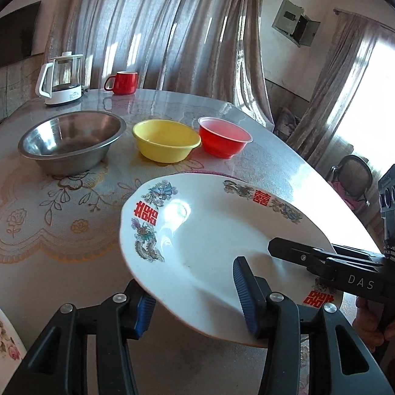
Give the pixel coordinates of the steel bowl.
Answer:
(72,140)

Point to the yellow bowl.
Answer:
(166, 140)

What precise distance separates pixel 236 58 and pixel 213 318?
1960 millimetres

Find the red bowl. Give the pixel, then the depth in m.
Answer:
(223,137), 0.317 m

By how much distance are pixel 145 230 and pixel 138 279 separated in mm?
52

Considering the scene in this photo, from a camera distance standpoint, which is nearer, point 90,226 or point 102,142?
point 90,226

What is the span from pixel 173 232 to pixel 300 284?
0.407ft

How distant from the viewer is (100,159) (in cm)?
24.8

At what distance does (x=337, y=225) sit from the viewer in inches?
12.99

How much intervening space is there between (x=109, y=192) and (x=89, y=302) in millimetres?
138

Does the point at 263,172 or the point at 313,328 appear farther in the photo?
the point at 263,172

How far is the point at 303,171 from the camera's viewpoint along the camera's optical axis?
47.7cm

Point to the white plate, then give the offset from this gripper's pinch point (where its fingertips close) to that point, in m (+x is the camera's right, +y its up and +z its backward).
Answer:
[214, 231], offset (0.017, 0.012, -0.051)

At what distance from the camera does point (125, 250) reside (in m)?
0.096

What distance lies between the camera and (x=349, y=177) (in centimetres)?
153.7

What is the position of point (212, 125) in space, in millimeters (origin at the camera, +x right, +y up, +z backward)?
(33, 159, -391)

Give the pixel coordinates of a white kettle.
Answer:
(61, 79)

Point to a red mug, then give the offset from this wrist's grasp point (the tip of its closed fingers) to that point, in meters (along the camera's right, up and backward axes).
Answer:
[121,81], offset (-0.267, 0.464, -0.407)

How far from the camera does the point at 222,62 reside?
1429 millimetres

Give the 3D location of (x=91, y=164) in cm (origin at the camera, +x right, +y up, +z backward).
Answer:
(-14.8, 4.9, -23.0)

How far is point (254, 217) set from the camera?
8.08 inches

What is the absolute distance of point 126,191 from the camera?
0.757 feet

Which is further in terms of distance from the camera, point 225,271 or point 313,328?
point 225,271
